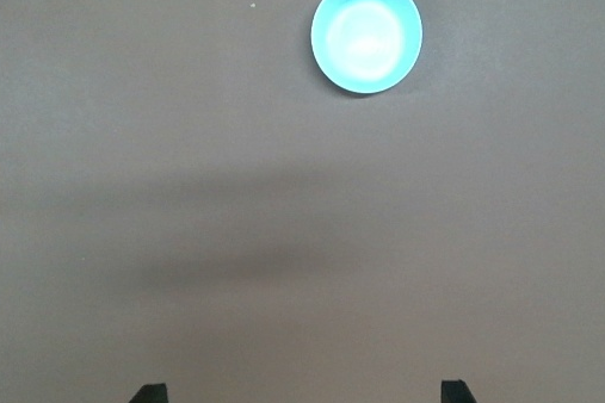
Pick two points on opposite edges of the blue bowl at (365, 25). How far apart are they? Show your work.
Actual size ≈ 12.4 cm
Edges: (312, 35), (421, 35)
Size in pixels = 421 - 312 = 109 px
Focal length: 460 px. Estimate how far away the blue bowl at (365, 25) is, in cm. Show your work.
Distance = focal length * actual size / size in pixels = 460 * 12.4 / 109 = 52.3 cm
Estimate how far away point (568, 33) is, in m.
0.53
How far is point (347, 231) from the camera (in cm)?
59.1
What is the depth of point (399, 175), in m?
0.57
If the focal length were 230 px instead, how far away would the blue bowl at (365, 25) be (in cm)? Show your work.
Distance = focal length * actual size / size in pixels = 230 * 12.4 / 109 = 26.2 cm
